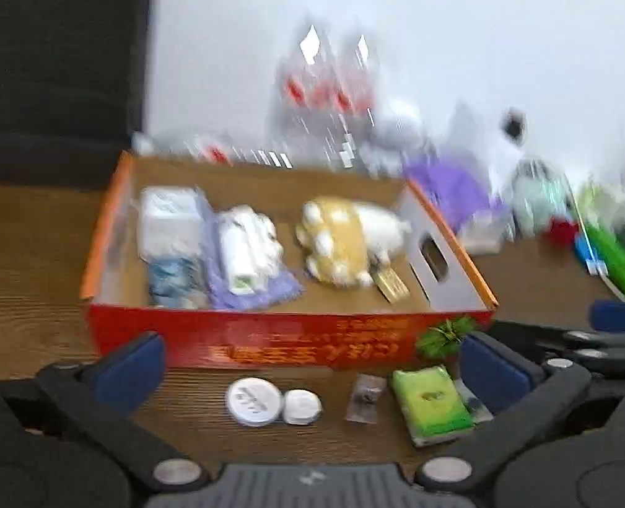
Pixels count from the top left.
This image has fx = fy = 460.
Q: Where in the image can you see the table?
A: (8, 277)
Q: Depth of point (361, 116) from the viewer? Tell me briefly.
A: 60.8 centimetres or so.
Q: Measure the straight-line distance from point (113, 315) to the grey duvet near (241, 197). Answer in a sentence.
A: I can't spot any grey duvet.
Q: Give an estimate of the distance between point (521, 1) and point (298, 412). Tell me briefly.
A: 65.2 centimetres or so.
